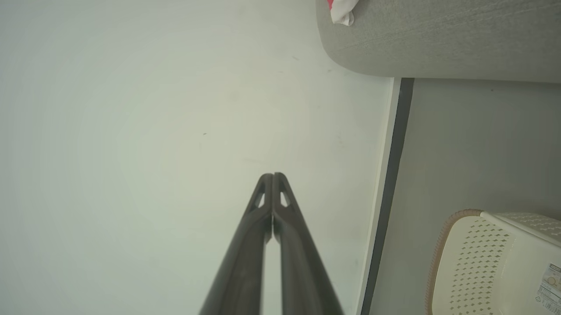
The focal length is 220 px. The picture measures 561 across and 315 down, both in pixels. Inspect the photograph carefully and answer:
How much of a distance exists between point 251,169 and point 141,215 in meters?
0.372

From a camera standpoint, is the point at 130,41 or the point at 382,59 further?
the point at 130,41

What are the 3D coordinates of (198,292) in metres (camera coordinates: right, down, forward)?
(-0.315, 0.447, 0.797)

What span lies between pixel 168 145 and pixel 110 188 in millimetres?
222

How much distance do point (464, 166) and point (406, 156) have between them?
176mm

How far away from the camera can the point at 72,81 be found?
50.0cm

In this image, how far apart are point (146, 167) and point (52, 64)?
12.72 inches

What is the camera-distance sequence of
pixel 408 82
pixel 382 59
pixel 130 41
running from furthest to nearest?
pixel 408 82 > pixel 130 41 > pixel 382 59

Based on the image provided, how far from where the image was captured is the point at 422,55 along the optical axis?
223 mm

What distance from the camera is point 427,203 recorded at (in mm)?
583

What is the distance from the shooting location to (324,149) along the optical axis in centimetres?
66.5

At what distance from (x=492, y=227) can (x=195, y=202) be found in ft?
2.393

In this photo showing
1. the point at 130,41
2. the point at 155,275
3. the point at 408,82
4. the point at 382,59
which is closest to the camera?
the point at 382,59

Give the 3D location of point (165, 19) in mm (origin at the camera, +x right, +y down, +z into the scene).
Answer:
(-271, -361, 483)

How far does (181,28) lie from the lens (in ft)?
1.626

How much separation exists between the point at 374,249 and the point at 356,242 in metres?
0.077

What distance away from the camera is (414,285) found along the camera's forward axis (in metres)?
0.643

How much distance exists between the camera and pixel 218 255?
75.0cm

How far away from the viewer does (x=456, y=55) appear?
19.3 cm

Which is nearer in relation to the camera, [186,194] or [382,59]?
[382,59]

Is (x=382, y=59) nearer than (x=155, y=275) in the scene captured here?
Yes

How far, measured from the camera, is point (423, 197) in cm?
59.5

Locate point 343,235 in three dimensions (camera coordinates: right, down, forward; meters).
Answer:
(0.232, 0.231, 0.803)
